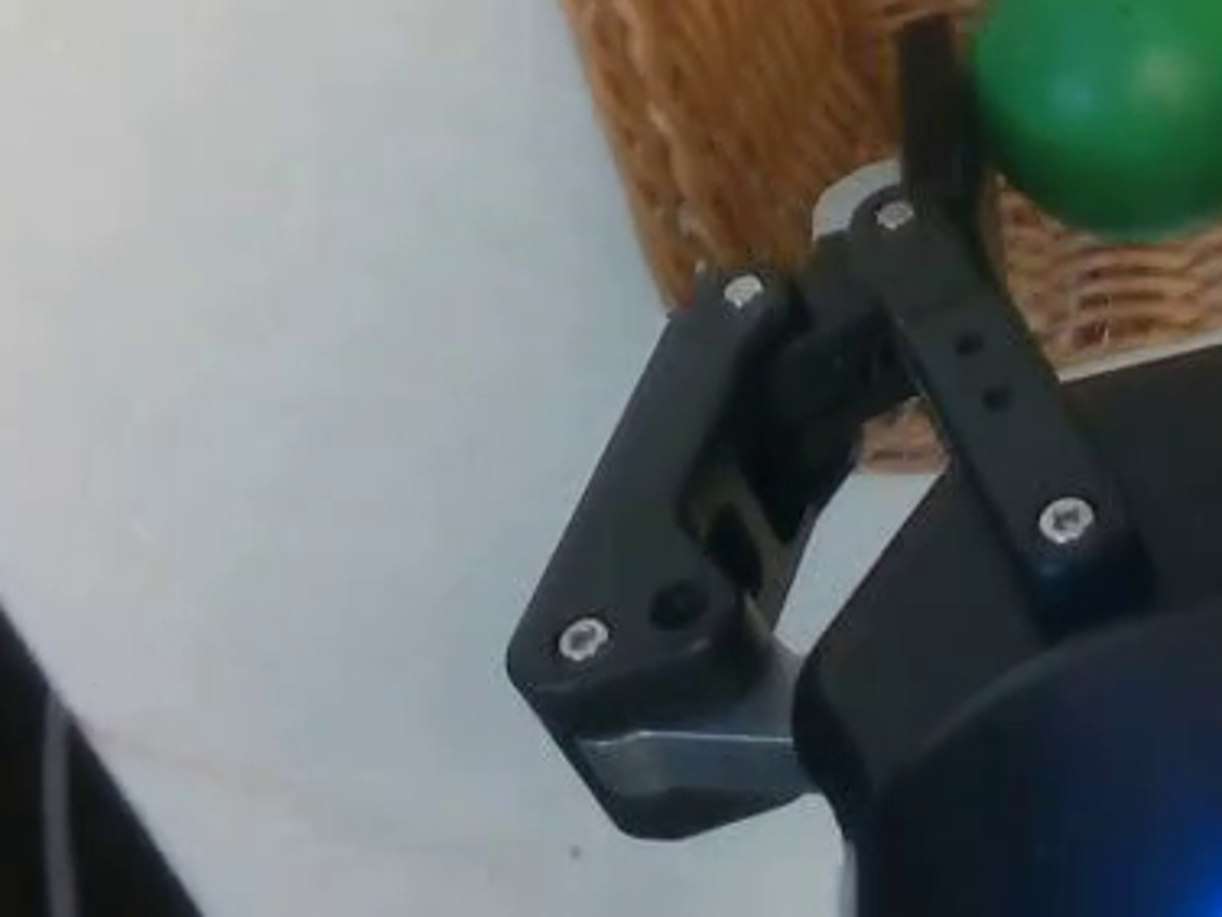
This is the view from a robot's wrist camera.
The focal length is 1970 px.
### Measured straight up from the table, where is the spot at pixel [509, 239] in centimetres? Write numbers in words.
Zero centimetres

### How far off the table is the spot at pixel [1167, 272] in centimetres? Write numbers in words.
Three centimetres

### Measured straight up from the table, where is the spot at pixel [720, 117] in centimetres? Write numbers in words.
Five centimetres

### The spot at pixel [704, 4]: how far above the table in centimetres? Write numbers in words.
Five centimetres

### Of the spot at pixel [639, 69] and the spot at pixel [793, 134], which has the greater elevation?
The spot at pixel [639, 69]

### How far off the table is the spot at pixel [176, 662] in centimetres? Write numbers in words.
Zero centimetres

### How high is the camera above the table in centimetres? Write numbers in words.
Thirty-three centimetres

